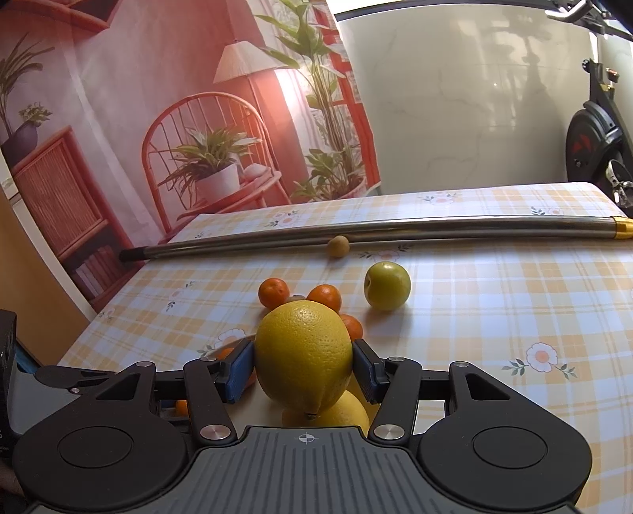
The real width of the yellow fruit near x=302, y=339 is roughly 4.3 cm.
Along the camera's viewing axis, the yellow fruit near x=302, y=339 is 12.3 cm out.
